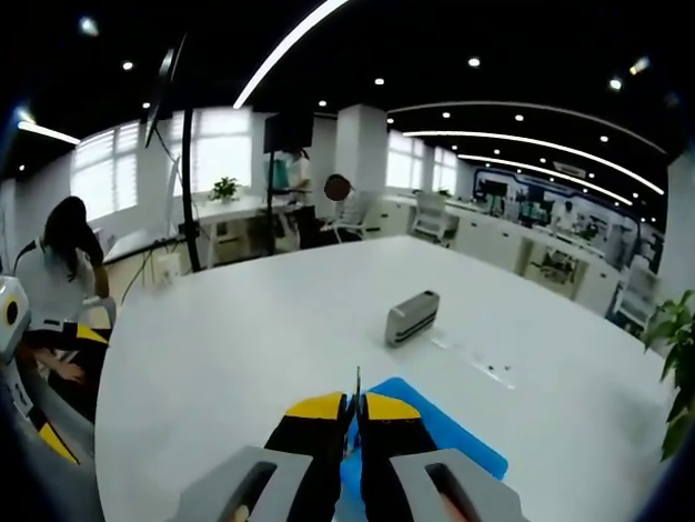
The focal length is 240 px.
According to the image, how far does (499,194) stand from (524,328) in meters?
5.34

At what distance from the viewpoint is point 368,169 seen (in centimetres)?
411.2

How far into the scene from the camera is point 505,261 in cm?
206.9

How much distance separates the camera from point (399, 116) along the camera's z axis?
4.43 metres

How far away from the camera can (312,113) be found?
151.1 cm

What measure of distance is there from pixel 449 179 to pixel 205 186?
5.79 meters

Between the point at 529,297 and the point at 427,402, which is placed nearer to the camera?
the point at 427,402

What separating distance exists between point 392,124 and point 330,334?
5.85 metres

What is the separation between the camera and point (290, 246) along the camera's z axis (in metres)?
2.42

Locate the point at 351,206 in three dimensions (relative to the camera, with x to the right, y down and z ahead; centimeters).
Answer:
(3.6, -53.5, 224.0)

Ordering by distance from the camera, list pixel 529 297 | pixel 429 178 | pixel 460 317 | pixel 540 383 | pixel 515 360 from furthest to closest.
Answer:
pixel 429 178 > pixel 529 297 > pixel 460 317 > pixel 515 360 > pixel 540 383

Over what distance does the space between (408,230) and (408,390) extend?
10.089 feet

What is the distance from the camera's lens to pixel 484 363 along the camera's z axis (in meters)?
0.31

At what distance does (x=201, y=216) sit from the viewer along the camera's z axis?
1786 mm

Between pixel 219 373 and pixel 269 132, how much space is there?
1961mm

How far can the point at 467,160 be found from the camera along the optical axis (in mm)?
5655

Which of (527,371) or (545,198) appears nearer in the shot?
(527,371)

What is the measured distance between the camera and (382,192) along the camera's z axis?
4.52 metres

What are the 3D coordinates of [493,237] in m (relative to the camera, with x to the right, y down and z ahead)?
(1.549, -0.283, 2.148)

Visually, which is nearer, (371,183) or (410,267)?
(410,267)

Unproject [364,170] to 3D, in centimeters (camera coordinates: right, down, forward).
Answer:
(30.8, -166.8, 408.2)

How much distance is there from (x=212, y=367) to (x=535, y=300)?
2.644ft

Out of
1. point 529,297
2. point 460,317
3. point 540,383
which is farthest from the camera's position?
point 529,297
